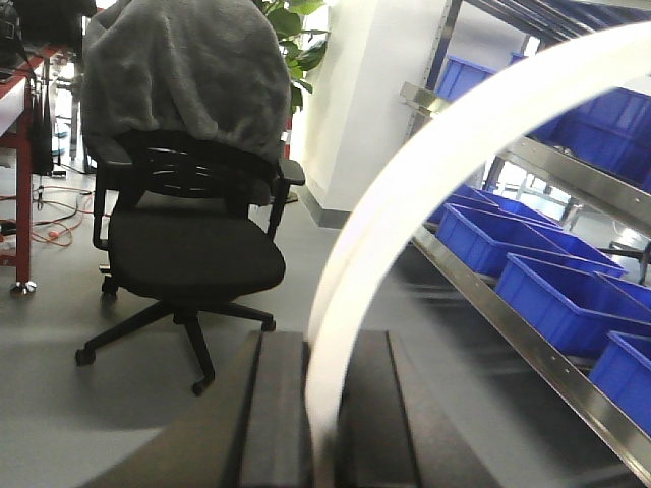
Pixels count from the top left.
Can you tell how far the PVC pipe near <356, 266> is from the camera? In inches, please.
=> 3.4 inches.
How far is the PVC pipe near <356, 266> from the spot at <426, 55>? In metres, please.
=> About 2.626 metres, straight-line.
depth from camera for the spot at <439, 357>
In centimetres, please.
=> 204.0 centimetres.
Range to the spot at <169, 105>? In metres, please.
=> Roughly 1.619 metres.
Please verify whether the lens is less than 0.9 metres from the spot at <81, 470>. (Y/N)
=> N
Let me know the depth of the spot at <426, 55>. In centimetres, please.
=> 251.5 centimetres.
